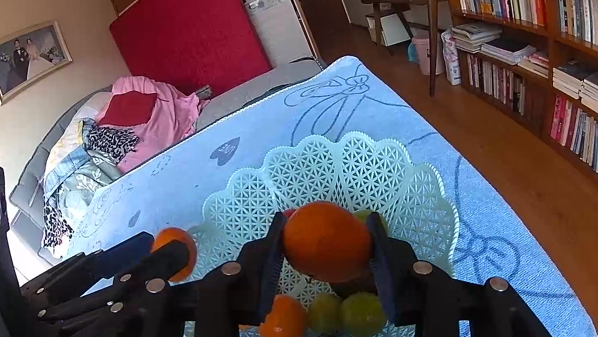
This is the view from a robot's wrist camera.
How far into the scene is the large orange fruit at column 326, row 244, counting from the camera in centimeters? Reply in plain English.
Close to 9.2 centimetres.
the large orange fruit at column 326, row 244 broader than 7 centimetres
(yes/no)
No.
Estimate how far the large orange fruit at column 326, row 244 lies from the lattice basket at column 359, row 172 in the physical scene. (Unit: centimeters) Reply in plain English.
The distance is about 14.1 centimetres.
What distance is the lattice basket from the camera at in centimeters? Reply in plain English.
The camera is 22.9 centimetres from the lattice basket.
